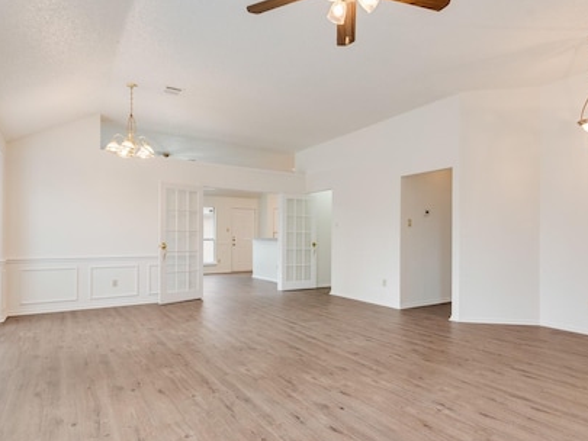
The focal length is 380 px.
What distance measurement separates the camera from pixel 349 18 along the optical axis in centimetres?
241

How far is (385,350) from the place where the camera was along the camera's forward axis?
12.4 ft

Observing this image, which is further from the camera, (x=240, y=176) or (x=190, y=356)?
(x=240, y=176)

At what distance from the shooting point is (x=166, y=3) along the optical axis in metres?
3.19

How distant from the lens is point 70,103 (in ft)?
17.2

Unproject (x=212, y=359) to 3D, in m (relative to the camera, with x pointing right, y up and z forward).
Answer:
(-0.76, -1.33, 3.63)

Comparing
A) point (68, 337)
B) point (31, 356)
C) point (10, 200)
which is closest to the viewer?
point (31, 356)

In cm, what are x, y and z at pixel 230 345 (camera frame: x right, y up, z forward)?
(-66, -135, 405)

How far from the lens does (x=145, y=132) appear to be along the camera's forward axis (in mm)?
7488

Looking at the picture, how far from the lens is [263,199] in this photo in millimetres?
11600

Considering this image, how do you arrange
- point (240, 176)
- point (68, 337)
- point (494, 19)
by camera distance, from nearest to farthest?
1. point (494, 19)
2. point (68, 337)
3. point (240, 176)

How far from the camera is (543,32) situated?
11.3 ft

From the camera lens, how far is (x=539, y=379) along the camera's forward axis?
2.93 m

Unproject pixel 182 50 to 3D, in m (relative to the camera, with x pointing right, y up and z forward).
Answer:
(-1.10, 1.71, 3.97)

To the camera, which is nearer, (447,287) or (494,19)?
(494,19)

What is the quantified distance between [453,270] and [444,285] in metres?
1.47

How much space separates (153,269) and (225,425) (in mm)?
4766

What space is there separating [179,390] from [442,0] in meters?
3.20

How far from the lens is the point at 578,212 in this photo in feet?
14.3

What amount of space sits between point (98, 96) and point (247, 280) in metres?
5.54

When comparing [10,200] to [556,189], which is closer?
[556,189]

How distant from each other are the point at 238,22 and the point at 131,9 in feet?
2.83

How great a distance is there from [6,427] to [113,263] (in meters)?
4.12
